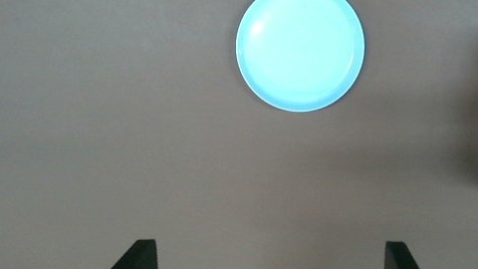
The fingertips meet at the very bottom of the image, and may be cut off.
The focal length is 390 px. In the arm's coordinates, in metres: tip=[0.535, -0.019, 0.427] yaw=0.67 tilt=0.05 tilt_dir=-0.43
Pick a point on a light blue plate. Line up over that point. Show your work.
Light blue plate: pixel (299, 37)
Where the gripper would land: (281, 119)
Error right in the picture ≈ 0.030 m
Error up in the picture ≈ 0.123 m
Picture right, in the arm's axes = (cos(yaw), sin(yaw)) = (cos(0.67), sin(0.67)) = (0.784, 0.621)
Picture up, in the arm's axes = (-sin(yaw), cos(yaw)) = (-0.621, 0.784)
Move = error right · picture right + error up · picture up = 0.030 · (0.784, 0.621) + 0.123 · (-0.621, 0.784) = (-0.053, 0.115) m
New position = tip + move = (0.535, -0.019) + (-0.053, 0.115) = (0.482, 0.096) m
Length of the move = √((-0.053)² + 0.115²) = 0.127 m
Already lined up (within 0.02 m)? 0.127 ≥ 0.02, so no
